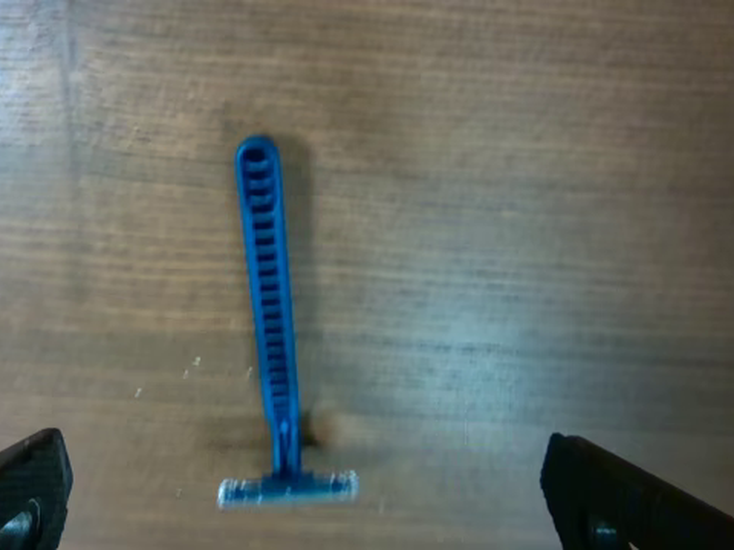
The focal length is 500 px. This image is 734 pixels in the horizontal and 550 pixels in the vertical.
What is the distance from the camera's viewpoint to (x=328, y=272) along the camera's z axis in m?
0.140

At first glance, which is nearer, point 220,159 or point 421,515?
point 220,159

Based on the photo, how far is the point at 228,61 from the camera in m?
0.114

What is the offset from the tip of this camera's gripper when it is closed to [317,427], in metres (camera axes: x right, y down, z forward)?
(-0.007, 0.015, 0.068)

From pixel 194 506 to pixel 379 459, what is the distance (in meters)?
0.067

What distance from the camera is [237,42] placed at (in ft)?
0.369

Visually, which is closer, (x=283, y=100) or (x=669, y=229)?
(x=283, y=100)

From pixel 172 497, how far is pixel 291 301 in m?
0.091

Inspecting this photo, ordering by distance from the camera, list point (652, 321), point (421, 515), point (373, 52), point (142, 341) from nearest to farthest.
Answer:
point (373, 52) < point (142, 341) < point (652, 321) < point (421, 515)

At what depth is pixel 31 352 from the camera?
13.6 cm

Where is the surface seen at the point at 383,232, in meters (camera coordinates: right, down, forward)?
(0.004, -0.012, 0.137)

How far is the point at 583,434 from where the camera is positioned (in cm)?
17.8

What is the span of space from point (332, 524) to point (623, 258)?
133 mm

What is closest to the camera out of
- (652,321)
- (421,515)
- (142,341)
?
(142,341)

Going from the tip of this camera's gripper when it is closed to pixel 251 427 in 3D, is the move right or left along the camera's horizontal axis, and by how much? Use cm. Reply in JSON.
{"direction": "left", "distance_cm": 2.8}

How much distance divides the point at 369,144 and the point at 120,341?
9.1 centimetres

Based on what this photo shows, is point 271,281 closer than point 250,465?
Yes

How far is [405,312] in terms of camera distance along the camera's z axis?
0.488 feet

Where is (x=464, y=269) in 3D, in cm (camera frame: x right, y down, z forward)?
(2.7, -0.2, 14.5)

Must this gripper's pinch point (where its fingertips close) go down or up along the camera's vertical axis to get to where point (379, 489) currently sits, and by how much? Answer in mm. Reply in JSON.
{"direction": "down", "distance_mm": 42}

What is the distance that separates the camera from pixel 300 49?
115mm

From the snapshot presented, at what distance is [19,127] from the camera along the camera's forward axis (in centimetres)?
11.2

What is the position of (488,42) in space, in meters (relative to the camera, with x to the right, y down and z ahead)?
(0.029, -0.056, 0.121)

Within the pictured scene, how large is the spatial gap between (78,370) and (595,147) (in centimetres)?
15.9

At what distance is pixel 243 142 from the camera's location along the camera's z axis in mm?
112

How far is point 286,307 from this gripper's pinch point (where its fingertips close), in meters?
0.047

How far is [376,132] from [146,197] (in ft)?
0.203
